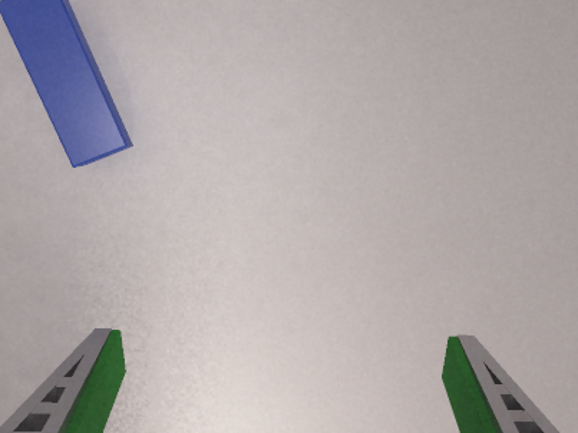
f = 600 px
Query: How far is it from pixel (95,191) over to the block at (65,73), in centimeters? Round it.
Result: About 6 centimeters.
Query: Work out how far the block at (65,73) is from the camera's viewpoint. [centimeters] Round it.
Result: About 23 centimeters.
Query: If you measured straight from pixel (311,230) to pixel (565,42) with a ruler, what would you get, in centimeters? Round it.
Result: About 15 centimeters.
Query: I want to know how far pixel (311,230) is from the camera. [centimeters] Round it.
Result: About 28 centimeters.
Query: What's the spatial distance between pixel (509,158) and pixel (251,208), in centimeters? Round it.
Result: About 13 centimeters.
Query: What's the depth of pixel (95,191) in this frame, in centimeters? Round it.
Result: About 26 centimeters.
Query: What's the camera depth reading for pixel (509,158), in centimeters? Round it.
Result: About 30 centimeters.
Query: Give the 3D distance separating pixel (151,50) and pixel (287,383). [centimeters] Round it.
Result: About 17 centimeters.
